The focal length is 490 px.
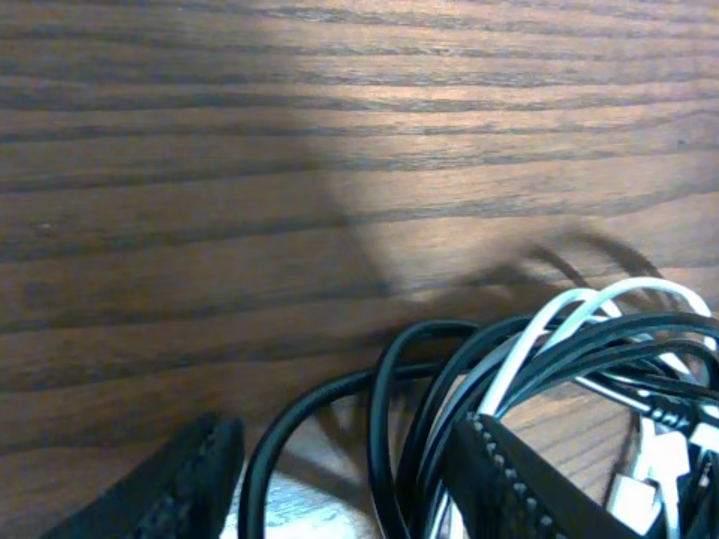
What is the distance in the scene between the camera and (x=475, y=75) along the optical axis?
0.125 metres

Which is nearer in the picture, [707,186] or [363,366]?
[363,366]

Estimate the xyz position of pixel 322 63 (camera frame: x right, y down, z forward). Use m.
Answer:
(-0.008, -0.045, 0.107)

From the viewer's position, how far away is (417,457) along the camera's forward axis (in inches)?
4.03

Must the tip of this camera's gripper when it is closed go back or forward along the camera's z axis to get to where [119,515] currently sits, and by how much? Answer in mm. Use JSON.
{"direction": "back", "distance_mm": 37}

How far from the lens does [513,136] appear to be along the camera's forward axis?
131mm

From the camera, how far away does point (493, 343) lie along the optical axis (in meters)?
0.113

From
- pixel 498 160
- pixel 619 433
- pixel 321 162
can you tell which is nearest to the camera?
pixel 321 162

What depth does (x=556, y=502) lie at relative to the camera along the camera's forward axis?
2.48 inches

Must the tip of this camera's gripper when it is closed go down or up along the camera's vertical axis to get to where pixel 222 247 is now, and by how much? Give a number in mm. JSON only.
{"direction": "up", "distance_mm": 38}

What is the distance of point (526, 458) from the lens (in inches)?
2.93

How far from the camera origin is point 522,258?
0.436 feet

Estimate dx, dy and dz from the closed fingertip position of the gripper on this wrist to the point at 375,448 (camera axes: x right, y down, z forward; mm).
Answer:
(7, 2, 3)

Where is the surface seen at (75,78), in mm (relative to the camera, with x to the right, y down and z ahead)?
(-51, -34, 86)

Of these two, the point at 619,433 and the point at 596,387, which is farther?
the point at 619,433

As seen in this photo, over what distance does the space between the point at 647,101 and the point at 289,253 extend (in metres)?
0.129

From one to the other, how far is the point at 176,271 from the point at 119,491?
4.2 centimetres

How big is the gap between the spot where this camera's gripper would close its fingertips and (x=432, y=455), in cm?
2.1

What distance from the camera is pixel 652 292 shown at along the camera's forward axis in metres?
0.158

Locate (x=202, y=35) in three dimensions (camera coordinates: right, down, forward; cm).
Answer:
(-3.1, -4.7, 9.5)

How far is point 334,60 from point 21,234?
7.2cm

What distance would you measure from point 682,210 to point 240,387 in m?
0.153

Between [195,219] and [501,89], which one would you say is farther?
[501,89]

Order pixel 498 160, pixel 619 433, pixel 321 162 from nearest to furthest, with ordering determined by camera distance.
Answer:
pixel 321 162
pixel 498 160
pixel 619 433

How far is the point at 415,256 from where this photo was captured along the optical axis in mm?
118

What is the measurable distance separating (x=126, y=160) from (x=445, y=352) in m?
0.084

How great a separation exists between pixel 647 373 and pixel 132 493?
12.4 centimetres
